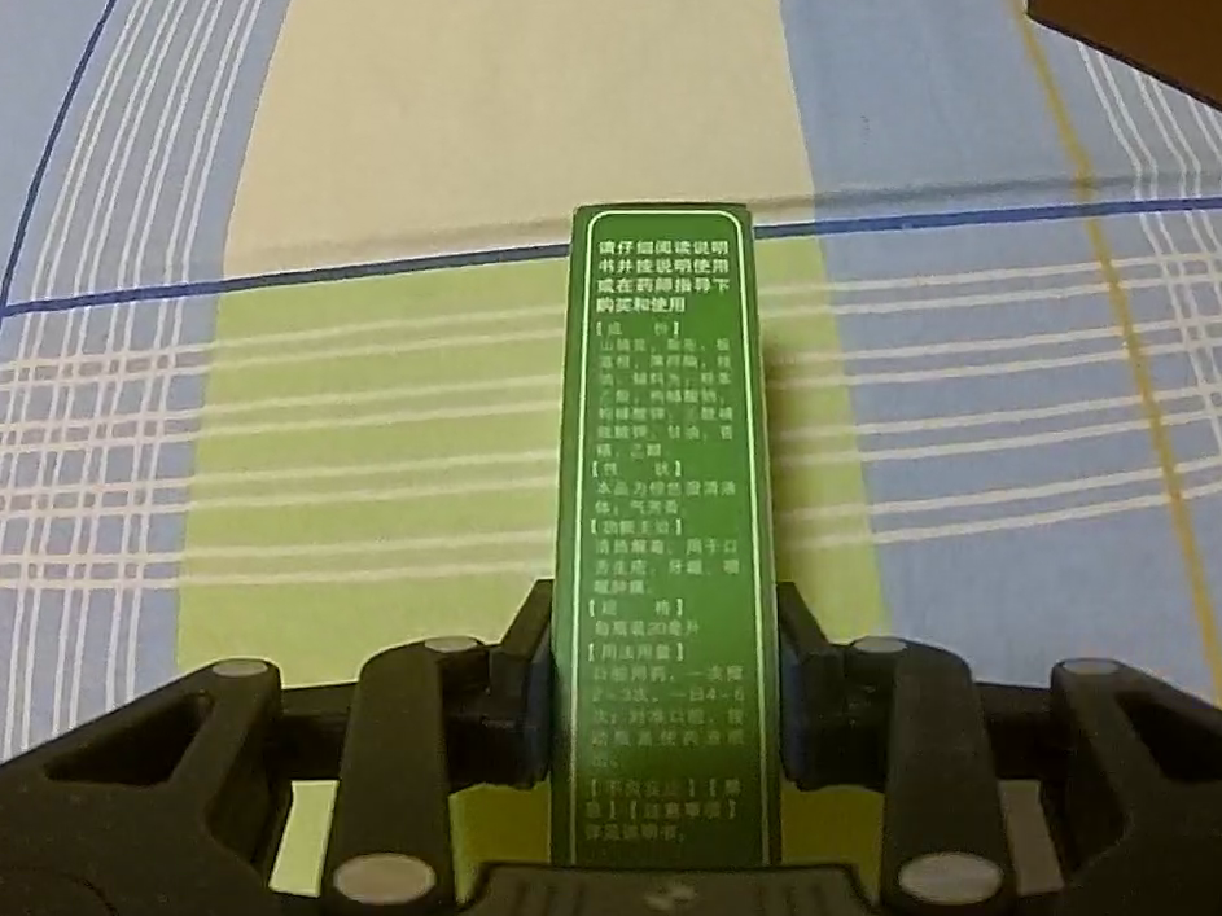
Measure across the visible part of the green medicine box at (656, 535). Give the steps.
Real size ≈ 3.0 cm
Opposite edges: (556, 535), (772, 535)
Size in pixels = 772 - 556 = 216 px
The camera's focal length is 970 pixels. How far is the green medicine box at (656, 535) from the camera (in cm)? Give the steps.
Depth = focal length · real size / size in pixels = 970 · 3.0 / 216 = 13.5 cm
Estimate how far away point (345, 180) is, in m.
0.231
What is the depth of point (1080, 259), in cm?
21.7
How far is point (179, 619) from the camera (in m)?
0.182
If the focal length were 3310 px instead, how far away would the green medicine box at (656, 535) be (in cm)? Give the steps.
Depth = focal length · real size / size in pixels = 3310 · 3.0 / 216 = 46.0 cm
